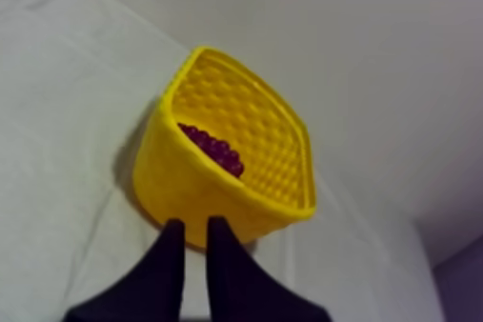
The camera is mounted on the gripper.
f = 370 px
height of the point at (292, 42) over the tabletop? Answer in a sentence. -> It's 0.121 metres up.
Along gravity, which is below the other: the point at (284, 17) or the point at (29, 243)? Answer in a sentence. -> The point at (29, 243) is lower.
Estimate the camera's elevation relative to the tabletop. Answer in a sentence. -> The camera is at 0.270 metres.
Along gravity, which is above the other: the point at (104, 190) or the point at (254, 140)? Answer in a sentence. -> It's the point at (254, 140).
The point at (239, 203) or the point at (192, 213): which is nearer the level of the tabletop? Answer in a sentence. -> It's the point at (192, 213).
